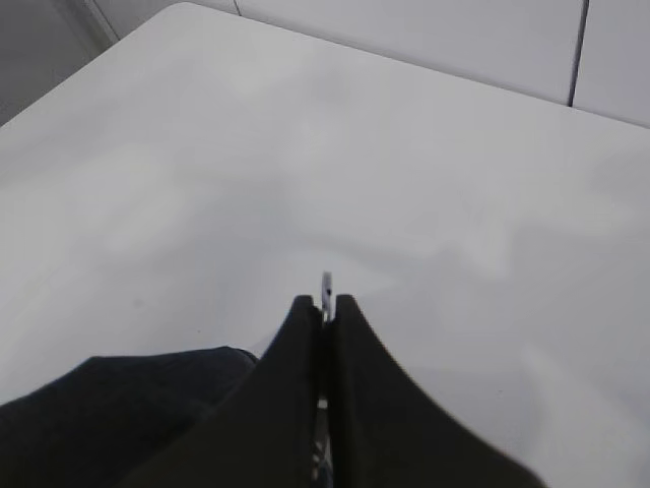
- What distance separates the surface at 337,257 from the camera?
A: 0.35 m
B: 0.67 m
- A
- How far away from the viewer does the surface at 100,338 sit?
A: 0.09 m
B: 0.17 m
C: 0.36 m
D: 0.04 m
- C
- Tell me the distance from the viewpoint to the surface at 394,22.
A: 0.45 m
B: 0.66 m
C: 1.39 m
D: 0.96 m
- A
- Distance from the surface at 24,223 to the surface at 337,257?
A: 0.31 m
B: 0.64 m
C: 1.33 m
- A
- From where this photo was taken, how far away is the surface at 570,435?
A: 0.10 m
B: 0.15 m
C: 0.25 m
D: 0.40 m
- C
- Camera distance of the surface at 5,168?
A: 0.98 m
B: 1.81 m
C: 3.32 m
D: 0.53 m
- D
